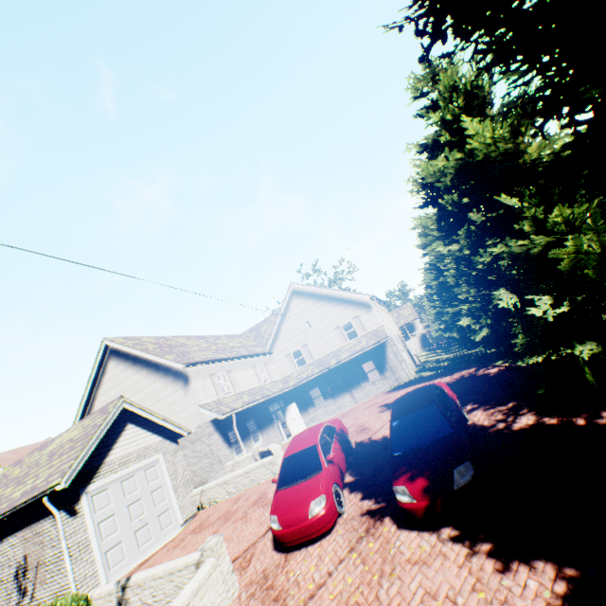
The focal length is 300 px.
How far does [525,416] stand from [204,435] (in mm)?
15065

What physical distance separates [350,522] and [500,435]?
4.40 m

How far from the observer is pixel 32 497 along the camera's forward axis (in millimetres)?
10047

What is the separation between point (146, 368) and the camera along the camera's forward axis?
747 inches

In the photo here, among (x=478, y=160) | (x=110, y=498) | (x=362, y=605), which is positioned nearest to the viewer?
(x=362, y=605)

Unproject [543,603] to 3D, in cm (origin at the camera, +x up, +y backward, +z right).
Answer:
(-397, -400, 317)

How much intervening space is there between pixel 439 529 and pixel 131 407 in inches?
482

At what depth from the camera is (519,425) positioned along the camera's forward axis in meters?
7.74

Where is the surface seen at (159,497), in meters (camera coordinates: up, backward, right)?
(-8.11, -12.62, -5.98)

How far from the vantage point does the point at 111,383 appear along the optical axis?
20.0 metres

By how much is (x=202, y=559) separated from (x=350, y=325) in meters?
27.1

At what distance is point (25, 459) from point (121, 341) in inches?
293

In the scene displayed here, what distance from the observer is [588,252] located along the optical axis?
120 inches

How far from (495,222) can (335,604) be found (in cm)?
974

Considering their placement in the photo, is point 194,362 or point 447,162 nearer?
point 447,162

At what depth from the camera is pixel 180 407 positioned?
17719 mm

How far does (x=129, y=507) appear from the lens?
453 inches

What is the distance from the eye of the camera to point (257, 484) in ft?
41.7

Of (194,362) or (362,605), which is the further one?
(194,362)

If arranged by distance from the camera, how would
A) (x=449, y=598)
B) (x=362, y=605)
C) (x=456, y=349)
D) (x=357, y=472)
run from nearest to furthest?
(x=449, y=598), (x=362, y=605), (x=357, y=472), (x=456, y=349)

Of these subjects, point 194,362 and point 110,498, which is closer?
point 110,498

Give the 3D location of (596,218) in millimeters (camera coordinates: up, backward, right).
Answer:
(812, -2902, 2807)

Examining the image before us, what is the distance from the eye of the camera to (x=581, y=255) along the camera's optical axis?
10.1 feet
